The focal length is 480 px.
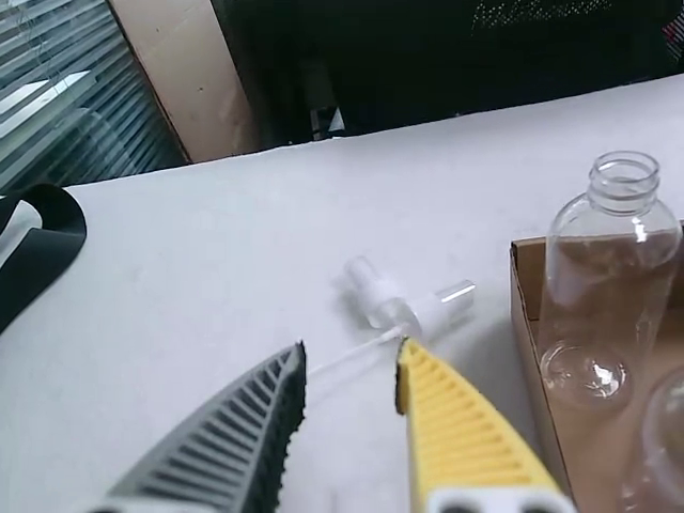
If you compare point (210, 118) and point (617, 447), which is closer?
point (617, 447)

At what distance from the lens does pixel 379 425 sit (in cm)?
23.7

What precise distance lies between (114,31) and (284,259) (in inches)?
38.00

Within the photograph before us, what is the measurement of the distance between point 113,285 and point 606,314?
0.34 metres

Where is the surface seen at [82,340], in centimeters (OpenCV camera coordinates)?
(-17.9, 5.7, 33.4)

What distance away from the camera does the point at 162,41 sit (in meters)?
1.10

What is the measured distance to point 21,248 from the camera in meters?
0.41

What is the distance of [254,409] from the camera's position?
0.10 m

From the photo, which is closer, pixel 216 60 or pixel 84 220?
pixel 84 220

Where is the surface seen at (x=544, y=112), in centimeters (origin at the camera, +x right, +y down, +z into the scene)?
(17.6, -12.7, 42.3)

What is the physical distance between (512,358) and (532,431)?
4.0cm

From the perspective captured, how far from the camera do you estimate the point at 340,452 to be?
0.759ft

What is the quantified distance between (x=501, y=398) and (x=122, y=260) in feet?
1.03

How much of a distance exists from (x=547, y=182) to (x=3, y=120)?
0.81m

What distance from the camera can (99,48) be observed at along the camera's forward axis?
1.00m

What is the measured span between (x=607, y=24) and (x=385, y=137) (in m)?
0.28

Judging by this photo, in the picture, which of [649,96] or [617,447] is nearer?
[617,447]

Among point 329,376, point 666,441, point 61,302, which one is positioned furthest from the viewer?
point 61,302

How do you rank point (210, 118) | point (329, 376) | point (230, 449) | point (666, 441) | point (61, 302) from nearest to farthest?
point (230, 449), point (666, 441), point (329, 376), point (61, 302), point (210, 118)

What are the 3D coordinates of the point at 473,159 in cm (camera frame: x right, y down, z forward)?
(10.7, -8.0, 39.4)

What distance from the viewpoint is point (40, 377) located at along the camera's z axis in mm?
315

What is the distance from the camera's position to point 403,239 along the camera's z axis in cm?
33.8

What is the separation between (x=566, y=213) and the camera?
18.0cm
